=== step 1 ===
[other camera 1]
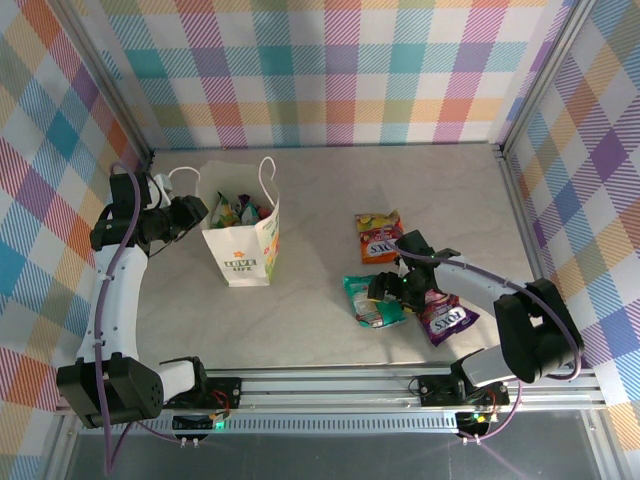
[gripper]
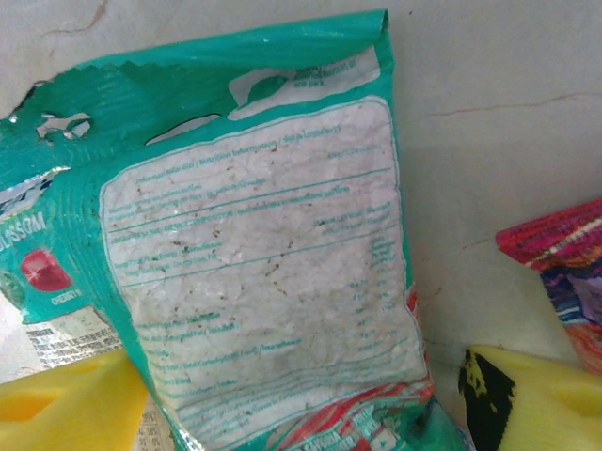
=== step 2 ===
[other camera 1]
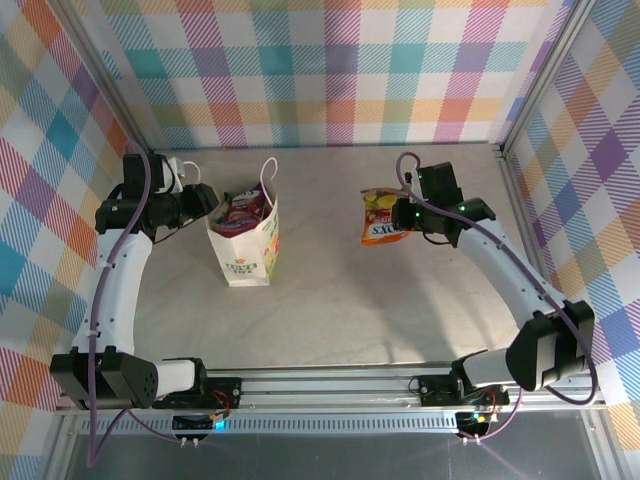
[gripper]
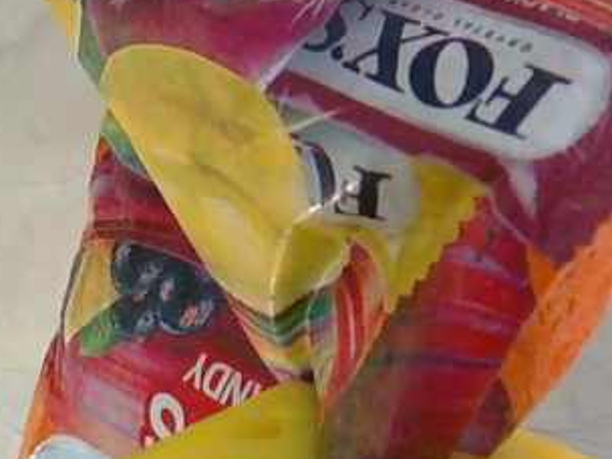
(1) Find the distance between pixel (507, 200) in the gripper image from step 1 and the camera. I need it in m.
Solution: 0.070 m
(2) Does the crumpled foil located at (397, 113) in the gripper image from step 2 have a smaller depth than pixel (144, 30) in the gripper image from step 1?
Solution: Yes
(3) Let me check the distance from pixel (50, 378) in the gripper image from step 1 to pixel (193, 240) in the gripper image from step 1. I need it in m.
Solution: 0.042 m
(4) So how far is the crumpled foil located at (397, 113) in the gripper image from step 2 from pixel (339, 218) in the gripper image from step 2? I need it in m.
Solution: 0.010 m
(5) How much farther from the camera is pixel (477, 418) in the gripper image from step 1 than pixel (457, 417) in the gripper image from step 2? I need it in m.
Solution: 0.022 m
